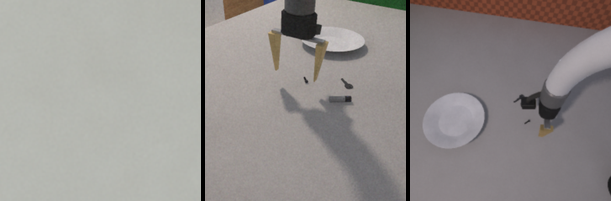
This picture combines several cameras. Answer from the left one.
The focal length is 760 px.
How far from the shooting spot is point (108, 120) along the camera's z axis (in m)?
0.130

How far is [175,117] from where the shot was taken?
0.422ft

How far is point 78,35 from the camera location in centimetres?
12.5

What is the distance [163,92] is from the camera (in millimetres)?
127

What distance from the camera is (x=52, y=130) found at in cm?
13.1

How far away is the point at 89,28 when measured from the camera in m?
0.125

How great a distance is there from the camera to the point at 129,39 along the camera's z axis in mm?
125
